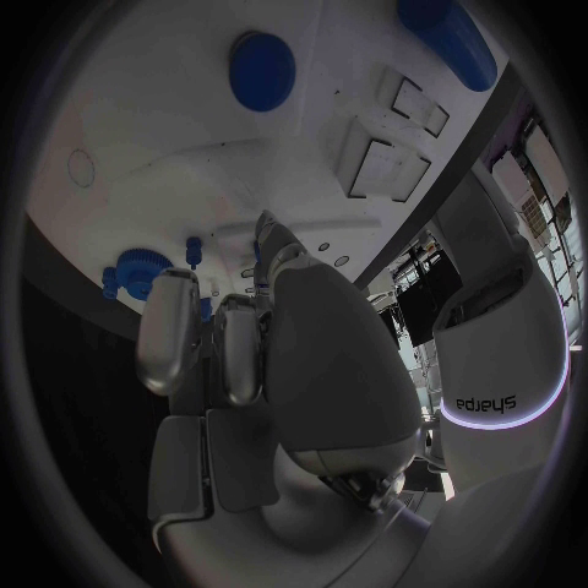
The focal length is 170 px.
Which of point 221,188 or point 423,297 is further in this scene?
point 423,297

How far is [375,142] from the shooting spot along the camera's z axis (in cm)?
7.0

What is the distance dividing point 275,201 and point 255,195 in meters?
0.016

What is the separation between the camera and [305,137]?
81 millimetres

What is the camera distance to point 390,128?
0.246 feet

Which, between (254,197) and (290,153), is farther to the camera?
(254,197)

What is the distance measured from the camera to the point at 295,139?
8.1 centimetres

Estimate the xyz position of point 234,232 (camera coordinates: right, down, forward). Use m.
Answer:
(-0.045, -0.040, 0.124)

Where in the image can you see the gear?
(135,271)

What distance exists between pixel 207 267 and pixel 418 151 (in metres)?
0.203

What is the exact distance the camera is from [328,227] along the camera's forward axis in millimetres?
149

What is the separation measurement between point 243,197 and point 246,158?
26 mm

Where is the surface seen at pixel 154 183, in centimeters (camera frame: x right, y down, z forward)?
(-8.3, -5.5, 7.1)

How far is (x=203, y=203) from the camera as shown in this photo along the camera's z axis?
0.325 ft

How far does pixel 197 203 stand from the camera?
0.097 m

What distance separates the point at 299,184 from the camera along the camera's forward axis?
10.9 centimetres

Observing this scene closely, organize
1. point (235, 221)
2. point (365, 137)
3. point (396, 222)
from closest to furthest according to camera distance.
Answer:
point (365, 137) < point (235, 221) < point (396, 222)

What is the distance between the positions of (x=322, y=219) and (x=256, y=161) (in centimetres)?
7.9
